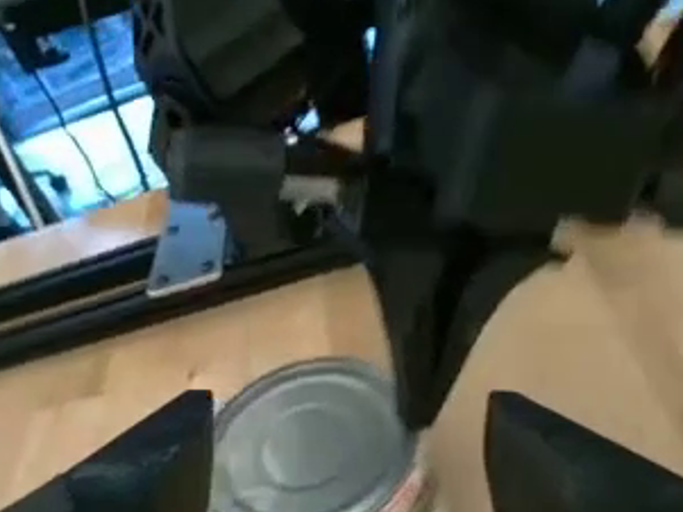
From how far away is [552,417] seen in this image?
97 millimetres

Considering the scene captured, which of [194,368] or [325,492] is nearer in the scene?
[325,492]

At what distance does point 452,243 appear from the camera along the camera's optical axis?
0.780 feet

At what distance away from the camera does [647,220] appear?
1.255 ft

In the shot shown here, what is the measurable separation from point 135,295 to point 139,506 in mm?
420

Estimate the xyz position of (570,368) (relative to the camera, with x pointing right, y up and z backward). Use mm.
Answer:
(101, -50, -332)

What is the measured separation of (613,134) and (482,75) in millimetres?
36

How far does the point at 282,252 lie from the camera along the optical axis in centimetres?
45.1

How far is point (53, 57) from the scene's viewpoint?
0.883 metres

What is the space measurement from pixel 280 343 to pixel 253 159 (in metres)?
0.206

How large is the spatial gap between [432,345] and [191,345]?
0.711ft

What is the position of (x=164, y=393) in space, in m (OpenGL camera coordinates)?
(-0.100, -0.077, -0.403)

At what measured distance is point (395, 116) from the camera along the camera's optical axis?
0.225m

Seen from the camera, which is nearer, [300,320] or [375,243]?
[375,243]

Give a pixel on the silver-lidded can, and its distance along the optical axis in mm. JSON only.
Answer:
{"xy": [325, 492], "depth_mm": 248}

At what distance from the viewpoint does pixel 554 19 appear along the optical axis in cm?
19.7

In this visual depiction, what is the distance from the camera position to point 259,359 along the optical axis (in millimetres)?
399

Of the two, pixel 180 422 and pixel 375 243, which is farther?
pixel 375 243
